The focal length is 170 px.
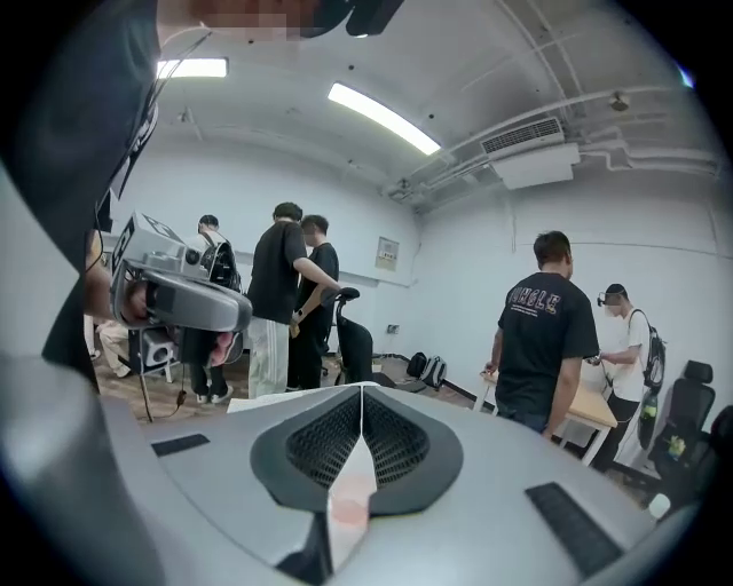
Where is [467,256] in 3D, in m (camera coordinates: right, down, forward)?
(1.665, -0.679, 2.447)

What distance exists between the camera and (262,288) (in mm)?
911

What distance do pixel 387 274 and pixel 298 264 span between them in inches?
95.67

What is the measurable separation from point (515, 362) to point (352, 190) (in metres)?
3.05

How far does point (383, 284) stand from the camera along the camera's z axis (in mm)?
3198

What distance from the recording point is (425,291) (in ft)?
10.39

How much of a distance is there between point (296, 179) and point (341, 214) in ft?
2.94

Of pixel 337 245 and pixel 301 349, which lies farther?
pixel 337 245

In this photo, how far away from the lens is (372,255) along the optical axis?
2974mm

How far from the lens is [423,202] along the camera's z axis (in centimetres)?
303.0

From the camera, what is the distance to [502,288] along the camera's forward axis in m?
1.95

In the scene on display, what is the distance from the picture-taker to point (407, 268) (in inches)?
133.04

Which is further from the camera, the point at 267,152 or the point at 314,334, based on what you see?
the point at 267,152

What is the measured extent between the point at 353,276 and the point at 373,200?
1419 millimetres

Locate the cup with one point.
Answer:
[348, 505]

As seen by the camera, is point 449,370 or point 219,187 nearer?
point 219,187

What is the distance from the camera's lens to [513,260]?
5.973ft

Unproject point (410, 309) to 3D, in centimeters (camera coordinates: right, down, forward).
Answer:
(98.5, 19.9, 345.5)
